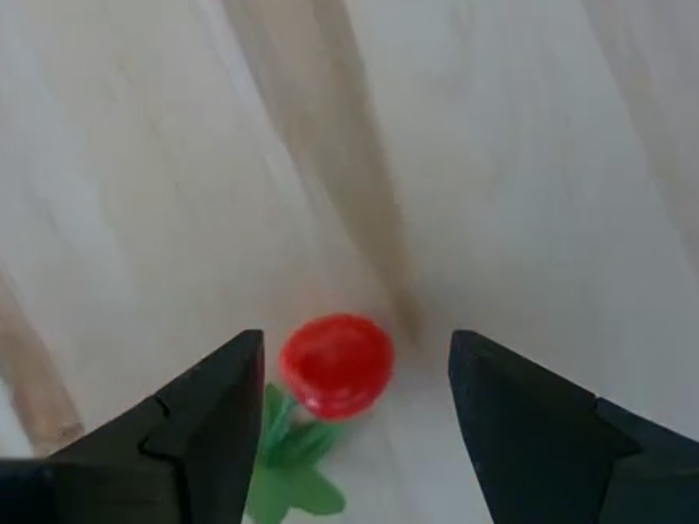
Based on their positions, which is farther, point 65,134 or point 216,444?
point 65,134

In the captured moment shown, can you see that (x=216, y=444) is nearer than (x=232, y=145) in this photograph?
Yes

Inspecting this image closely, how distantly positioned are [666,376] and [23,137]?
17.9 cm

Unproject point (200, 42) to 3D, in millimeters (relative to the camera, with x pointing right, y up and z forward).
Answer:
(-39, 57, 133)

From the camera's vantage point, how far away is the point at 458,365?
0.334 feet

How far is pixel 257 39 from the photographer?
0.133m

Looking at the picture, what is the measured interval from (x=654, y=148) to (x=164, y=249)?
0.128 meters

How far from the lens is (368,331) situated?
12.0 centimetres

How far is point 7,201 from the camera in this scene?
133 millimetres

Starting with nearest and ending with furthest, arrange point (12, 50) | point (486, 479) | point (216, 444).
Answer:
point (216, 444), point (486, 479), point (12, 50)

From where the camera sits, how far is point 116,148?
0.436ft

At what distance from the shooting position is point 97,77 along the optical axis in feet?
0.434

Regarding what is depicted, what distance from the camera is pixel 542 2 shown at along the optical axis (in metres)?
0.134

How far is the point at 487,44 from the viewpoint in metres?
0.134

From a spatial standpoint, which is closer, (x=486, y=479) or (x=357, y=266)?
(x=486, y=479)

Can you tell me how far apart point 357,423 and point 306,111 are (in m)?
0.082

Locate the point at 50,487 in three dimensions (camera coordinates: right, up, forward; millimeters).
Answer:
(-20, -15, 33)

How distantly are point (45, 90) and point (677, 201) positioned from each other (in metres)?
0.166

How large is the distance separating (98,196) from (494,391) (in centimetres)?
10.8

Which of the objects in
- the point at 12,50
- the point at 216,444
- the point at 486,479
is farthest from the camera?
the point at 12,50

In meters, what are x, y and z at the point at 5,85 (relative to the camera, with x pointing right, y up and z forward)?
(-0.091, 0.047, 0.132)

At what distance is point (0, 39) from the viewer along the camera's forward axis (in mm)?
131

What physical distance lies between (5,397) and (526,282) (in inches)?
5.57
